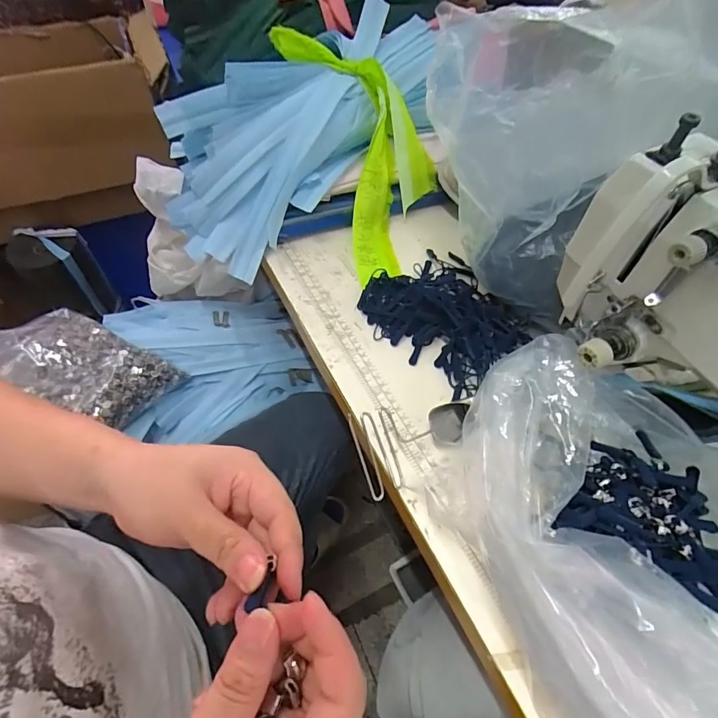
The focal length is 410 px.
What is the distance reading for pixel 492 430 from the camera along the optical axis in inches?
12.71

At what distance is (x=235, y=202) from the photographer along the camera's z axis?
47.7 centimetres

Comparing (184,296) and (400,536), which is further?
(400,536)

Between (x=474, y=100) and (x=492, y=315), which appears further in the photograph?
(x=492, y=315)

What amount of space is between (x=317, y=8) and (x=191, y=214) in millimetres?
319

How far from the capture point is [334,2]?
506 millimetres

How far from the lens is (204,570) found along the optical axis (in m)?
0.45

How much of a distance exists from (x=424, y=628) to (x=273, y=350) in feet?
1.48

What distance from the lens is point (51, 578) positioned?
25.1cm

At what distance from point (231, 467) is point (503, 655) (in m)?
0.23

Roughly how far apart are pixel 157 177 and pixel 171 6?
216mm

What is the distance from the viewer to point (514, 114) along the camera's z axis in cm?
30.7

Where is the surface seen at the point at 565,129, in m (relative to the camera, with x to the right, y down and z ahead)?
(0.161, -0.179, 0.318)

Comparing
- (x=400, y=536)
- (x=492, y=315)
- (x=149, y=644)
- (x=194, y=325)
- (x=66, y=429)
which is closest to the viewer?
(x=66, y=429)

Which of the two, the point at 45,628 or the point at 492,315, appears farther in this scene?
the point at 492,315

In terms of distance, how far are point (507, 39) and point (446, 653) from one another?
61.8 centimetres

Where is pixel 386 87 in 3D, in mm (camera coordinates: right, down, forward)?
(34, -338, 509)

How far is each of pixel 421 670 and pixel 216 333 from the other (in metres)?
0.55

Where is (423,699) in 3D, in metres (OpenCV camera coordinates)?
(0.068, 0.358, 0.429)

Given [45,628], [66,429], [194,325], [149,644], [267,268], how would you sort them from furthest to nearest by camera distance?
[194,325], [267,268], [149,644], [66,429], [45,628]

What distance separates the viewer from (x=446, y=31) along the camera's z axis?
35.9 cm

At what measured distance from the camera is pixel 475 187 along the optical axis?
0.39m

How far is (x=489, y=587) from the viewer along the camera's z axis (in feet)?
1.04
